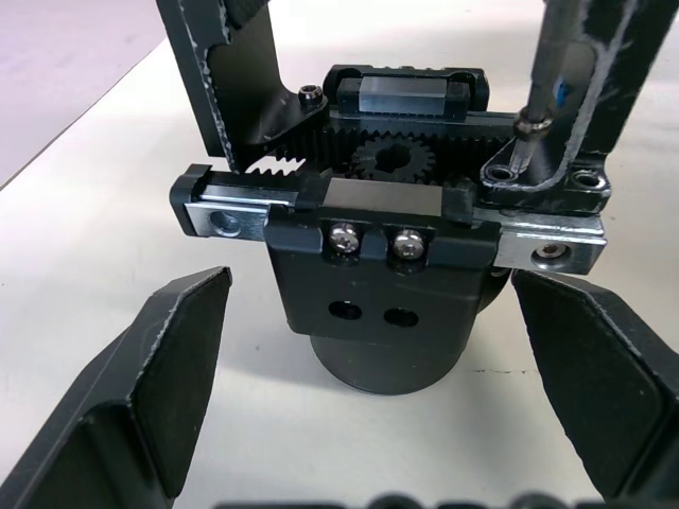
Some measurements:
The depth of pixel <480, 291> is 7 centimeters.
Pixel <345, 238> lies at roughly 7 centimeters from the camera.
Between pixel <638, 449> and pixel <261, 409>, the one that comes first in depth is pixel <638, 449>.
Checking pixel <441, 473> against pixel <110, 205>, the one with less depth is pixel <441, 473>.
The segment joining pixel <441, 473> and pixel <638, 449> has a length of 5 centimeters.
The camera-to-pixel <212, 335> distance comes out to 9 centimeters.
